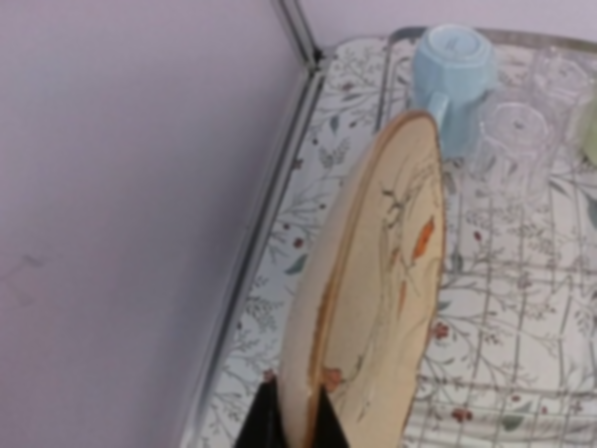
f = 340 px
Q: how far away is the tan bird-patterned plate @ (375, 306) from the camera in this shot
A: approx. 14.2 centimeters
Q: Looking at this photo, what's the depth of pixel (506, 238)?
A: approx. 28.3 centimeters
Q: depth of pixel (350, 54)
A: approx. 45.2 centimeters
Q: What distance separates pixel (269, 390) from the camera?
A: approx. 8.5 centimeters
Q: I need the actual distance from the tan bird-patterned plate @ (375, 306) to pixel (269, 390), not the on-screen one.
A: approx. 7.1 centimeters
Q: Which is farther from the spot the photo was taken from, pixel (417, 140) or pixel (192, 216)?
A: pixel (192, 216)
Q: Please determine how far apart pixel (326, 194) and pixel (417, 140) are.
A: approx. 22.7 centimeters
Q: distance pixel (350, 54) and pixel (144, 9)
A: approx. 30.7 centimeters
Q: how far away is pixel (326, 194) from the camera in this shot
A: approx. 36.8 centimeters
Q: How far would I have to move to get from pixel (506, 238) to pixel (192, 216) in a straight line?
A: approx. 31.4 centimeters
